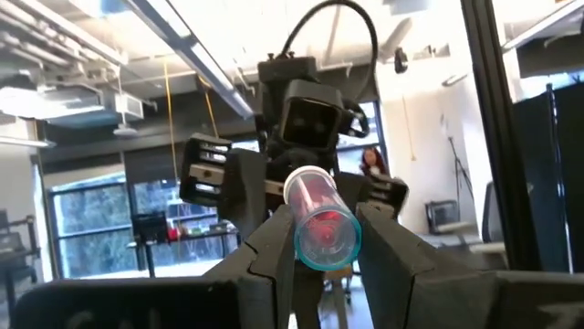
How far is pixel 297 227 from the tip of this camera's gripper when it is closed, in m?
0.014

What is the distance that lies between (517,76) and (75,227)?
22.945 feet

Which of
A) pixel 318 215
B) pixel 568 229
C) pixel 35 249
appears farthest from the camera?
pixel 35 249

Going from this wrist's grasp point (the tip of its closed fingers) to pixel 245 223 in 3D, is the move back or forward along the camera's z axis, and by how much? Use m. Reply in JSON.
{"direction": "forward", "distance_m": 0.097}

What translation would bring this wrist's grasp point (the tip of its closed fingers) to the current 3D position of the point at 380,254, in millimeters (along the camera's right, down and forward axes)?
(12, 3, -34)

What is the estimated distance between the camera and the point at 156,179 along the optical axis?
4.338 metres

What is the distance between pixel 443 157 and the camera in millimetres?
4412

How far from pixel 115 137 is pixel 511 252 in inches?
195.81

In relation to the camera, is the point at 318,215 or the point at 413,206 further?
the point at 413,206

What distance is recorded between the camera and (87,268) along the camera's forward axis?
423.8 centimetres

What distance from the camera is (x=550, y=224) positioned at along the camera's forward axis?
2287 millimetres

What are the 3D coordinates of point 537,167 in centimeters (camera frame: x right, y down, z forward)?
(197.1, 0.3, 237.2)

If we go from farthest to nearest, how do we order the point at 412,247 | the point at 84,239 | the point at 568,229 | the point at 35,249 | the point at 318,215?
the point at 84,239
the point at 35,249
the point at 568,229
the point at 318,215
the point at 412,247

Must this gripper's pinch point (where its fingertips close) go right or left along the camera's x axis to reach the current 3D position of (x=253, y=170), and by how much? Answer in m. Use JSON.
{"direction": "left", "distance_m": 0.041}

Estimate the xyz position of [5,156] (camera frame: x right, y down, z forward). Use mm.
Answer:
(-3781, -138, 3830)

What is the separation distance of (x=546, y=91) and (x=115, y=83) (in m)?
4.624

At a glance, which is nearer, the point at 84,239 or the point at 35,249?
the point at 35,249

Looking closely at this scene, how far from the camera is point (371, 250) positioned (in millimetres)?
82

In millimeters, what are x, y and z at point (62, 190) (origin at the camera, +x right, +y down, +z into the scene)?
(-3442, 344, 4329)

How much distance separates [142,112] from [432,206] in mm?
4541

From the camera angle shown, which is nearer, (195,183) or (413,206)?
(195,183)

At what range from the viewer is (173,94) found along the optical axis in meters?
4.422

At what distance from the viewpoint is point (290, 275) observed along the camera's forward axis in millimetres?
86

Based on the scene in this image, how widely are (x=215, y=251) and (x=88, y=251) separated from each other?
74.17 inches

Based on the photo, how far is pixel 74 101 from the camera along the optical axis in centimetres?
364.1

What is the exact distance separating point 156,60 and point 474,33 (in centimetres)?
399.1

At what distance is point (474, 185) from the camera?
13.942ft
